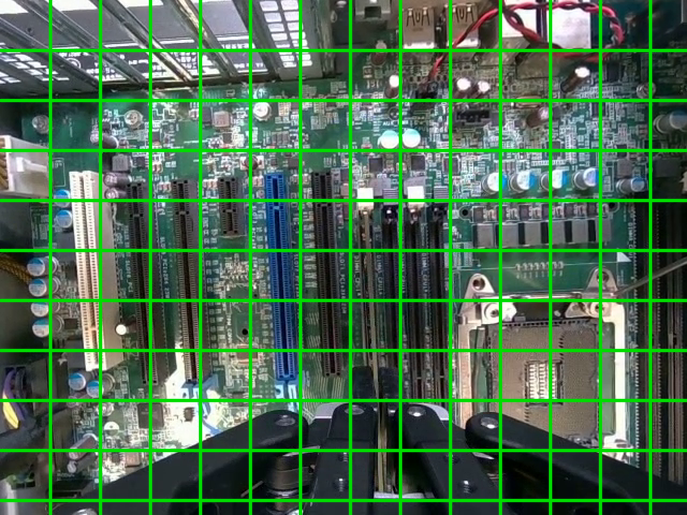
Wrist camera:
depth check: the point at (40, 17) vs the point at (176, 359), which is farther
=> point at (176, 359)
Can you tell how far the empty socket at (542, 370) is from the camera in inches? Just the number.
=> 7.6
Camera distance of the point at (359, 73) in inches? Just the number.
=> 7.5
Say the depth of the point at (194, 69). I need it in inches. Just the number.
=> 7.5
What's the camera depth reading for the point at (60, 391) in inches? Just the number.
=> 7.5
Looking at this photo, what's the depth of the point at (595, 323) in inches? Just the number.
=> 7.6
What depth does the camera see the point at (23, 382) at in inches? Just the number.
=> 6.7
